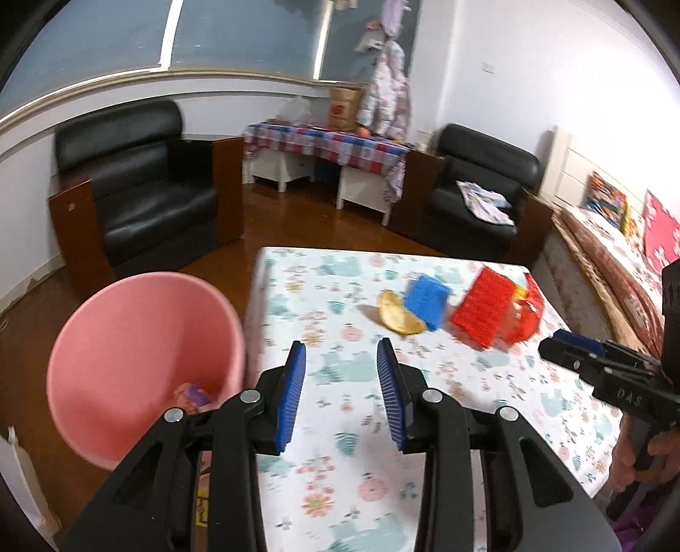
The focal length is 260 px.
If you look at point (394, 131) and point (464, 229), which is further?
point (394, 131)

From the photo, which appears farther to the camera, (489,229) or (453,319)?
(489,229)

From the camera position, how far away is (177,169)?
1.076 m

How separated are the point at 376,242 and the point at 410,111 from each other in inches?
43.57

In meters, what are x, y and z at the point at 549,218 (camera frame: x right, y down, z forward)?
(1.131, -0.334, 1.061)

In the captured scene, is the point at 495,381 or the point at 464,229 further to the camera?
the point at 464,229

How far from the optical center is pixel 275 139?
1710 millimetres

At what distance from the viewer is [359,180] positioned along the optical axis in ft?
5.381

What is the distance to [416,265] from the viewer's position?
1.339ft

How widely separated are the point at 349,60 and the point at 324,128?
998mm

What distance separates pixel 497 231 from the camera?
1211mm

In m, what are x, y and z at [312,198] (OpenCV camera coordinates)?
(-0.222, -0.620, 1.934)

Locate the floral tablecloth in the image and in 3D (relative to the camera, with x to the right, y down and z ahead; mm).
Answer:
[340, 425], at (0, 125, 201)

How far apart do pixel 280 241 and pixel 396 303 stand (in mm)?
1147

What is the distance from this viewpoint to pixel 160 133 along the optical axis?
1008 mm

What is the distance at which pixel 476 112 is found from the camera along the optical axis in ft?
4.977

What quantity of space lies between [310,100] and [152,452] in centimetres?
286.2

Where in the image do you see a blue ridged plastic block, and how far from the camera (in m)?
(427, 299), 0.337 m

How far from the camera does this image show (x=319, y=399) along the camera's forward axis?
0.716 ft
